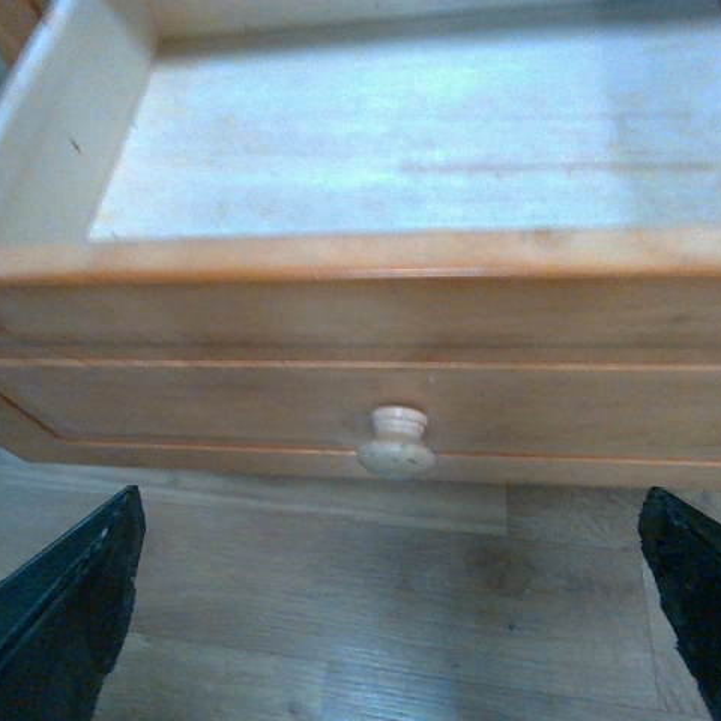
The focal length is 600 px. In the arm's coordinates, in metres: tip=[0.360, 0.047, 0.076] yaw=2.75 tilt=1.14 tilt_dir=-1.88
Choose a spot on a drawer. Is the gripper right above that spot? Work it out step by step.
Drawer: pixel (152, 322)
Where the gripper would land: (437, 715)
Gap right in the image ≈ -0.062 m
Gap up in the image ≈ 0.063 m
Image right, in the arm's axes = (cos(yaw), sin(yaw)) = (cos(2.75), sin(2.75)) = (-0.924, 0.382)
Image up, in the arm's axes = (-sin(yaw), cos(yaw)) = (-0.382, -0.924)
Move = gap right × image right + gap up × image up = -0.062 × (-0.924, 0.382) + 0.063 × (-0.382, -0.924) = (0.033, -0.082) m
Target = tip + move = (0.360, 0.047) + (0.033, -0.082) = (0.393, -0.035) m
Distance to move = √(0.033² + (-0.082)²) = 0.088 m
Lined up (within 0.02 m)? 0.088 ≥ 0.02, so no
